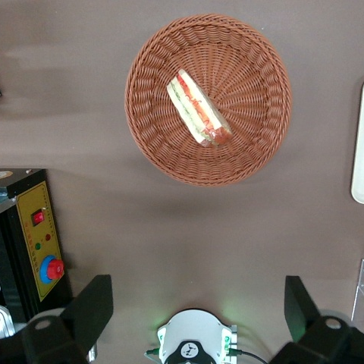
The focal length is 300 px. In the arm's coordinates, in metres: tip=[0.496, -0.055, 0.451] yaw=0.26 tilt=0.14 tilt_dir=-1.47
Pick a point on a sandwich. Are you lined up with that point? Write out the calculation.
Sandwich: at (198, 108)
Spot straight below the gripper: (219, 145)
Offset right in the image ≈ -0.032 m
Offset up in the image ≈ 0.076 m
Image right, in the arm's axes = (cos(yaw), sin(yaw)) = (cos(0.26), sin(0.26)) = (0.966, 0.257)
Image up, in the arm's axes = (-sin(yaw), cos(yaw)) = (-0.257, 0.966)
Move = offset right × image right + offset up × image up = -0.032 × (0.966, 0.257) + 0.076 × (-0.257, 0.966) = (-0.050, 0.065) m
Target = tip + move = (0.496, -0.055) + (-0.050, 0.065) = (0.446, 0.010) m
Length of the move = √((-0.050)² + 0.065²) = 0.082 m
Lined up (within 0.02 m)? 0.082 ≥ 0.02, so no
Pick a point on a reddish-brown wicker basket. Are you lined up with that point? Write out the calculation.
Reddish-brown wicker basket: at (259, 144)
Spot straight below the gripper: (219, 145)
Offset right in the image ≈ 0.075 m
Offset up in the image ≈ 0.004 m
Image right, in the arm's axes = (cos(yaw), sin(yaw)) = (cos(0.26), sin(0.26)) = (0.966, 0.257)
Image up, in the arm's axes = (-sin(yaw), cos(yaw)) = (-0.257, 0.966)
Move = offset right × image right + offset up × image up = 0.075 × (0.966, 0.257) + 0.004 × (-0.257, 0.966) = (0.071, 0.023) m
Target = tip + move = (0.496, -0.055) + (0.071, 0.023) = (0.567, -0.032) m
Length of the move = √(0.071² + 0.023²) = 0.075 m
Lined up (within 0.02 m)? 0.075 ≥ 0.02, so no
